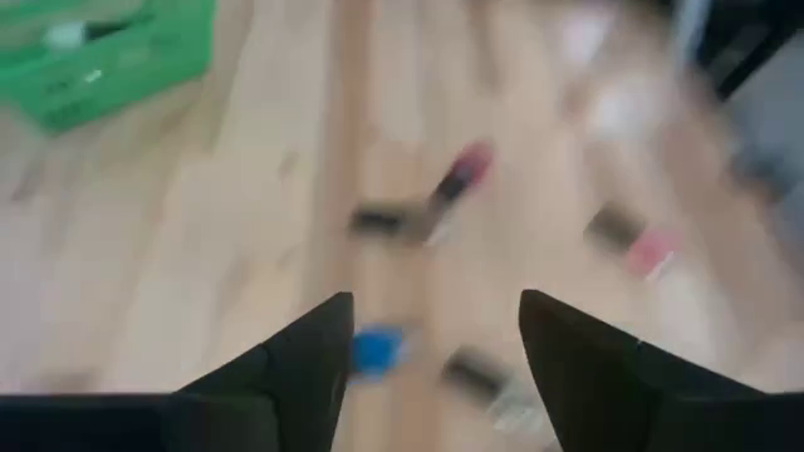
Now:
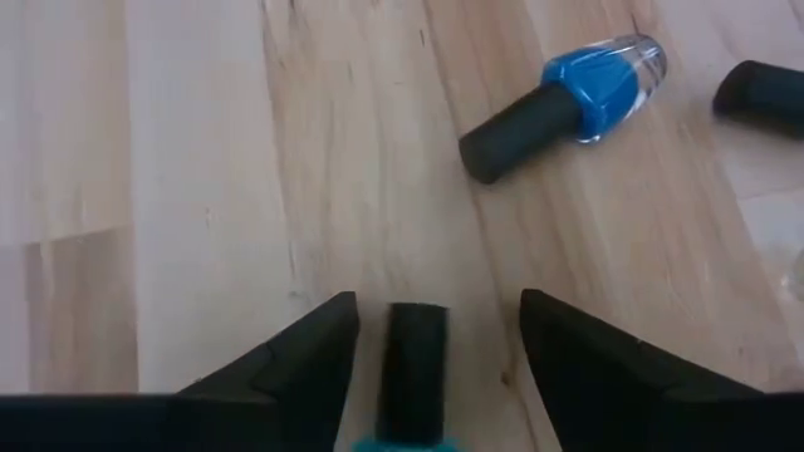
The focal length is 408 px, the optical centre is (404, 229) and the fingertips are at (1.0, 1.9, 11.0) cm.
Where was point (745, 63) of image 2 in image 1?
[459, 350]
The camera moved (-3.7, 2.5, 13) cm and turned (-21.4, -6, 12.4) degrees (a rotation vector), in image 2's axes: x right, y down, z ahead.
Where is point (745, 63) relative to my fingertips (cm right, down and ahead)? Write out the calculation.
Match in image 1: (459, 350)
Lens distortion: small
With the camera's turn undone = (459, 350) rotated by (21.4, 6, -12.4) degrees = (509, 177)
Parallax in x = 509 - 745 = -236 px
Pixels from centre = 509 - 404 = 105 px
Depth = (focal length · move right - pixels from centre · move ahead) / parallax = (408 · (-3.7) - 105 · 13) / (-236) = (-1509.6 - 1365) / (-236) = -2874.6 / (-236) = 12.2 cm
Right of the camera = (x - centre x) · depth / focal length = (745 - 404) · 12.2 / 408 = 10.2 cm
Down from the camera = (y - centre y) · depth / focal length = (63 - 229) · 12.2 / 408 = -5.0 cm
Offset = (right, down, depth) - fingertips = (10.2, -5.0, 12.2) - (1.0, 1.9, 11.0) = (9.2, -6.9, 1.2) cm
Between the fingers? no
